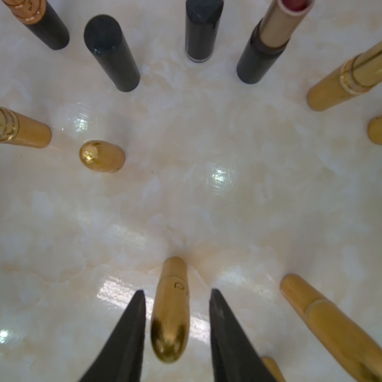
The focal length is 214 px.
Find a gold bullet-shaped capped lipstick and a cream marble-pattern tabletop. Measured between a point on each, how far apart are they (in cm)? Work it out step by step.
Gold bullet-shaped capped lipstick: at (169, 317), depth ≈ 9.1 cm
Cream marble-pattern tabletop: at (176, 198), depth ≈ 15.3 cm
Gap across the image ≈ 4.4 cm
Depth gap = 15.3 - 9.1 = 6.2 cm
Straight-line distance = sqrt(gap across the image^2 + depth gap^2) = sqrt(4.4^2 + 6.2^2) = 7.6 cm
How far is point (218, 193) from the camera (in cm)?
15.2
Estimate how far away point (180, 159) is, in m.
0.153
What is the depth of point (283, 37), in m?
0.107
